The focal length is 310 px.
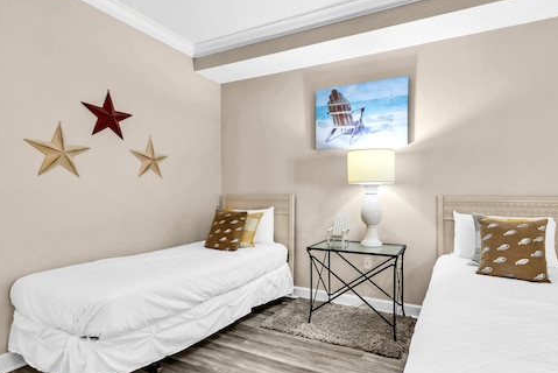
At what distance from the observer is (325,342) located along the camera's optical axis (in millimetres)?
2277

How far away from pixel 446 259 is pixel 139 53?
3.25m

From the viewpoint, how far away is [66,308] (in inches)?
71.0

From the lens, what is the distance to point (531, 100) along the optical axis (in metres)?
2.27

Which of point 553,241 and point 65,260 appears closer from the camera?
point 553,241

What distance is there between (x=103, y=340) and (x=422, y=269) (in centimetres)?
243

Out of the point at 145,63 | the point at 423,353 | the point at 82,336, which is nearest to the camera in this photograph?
the point at 423,353

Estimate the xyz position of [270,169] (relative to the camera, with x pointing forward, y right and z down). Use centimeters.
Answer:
(352, -7, -18)

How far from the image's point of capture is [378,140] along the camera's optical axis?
9.45 feet

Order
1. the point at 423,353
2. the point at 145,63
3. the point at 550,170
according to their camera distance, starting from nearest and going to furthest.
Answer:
the point at 423,353 < the point at 550,170 < the point at 145,63

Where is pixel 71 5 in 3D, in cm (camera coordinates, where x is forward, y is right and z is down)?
(259, -154, -136)

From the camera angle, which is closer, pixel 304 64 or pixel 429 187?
pixel 429 187

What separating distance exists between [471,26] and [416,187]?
1366 mm

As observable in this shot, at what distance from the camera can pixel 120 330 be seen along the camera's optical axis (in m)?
1.74

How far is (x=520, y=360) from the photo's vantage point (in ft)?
2.93

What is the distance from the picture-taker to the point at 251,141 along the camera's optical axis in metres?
3.68

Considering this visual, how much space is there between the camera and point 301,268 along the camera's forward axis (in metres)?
3.29

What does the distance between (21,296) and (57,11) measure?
2004mm

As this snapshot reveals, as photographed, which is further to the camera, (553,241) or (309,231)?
(309,231)

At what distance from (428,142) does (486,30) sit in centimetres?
100

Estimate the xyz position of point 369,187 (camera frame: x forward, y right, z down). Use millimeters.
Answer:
(2729, 841, 9)

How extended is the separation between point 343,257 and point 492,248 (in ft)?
4.59

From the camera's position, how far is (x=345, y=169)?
10.0 feet
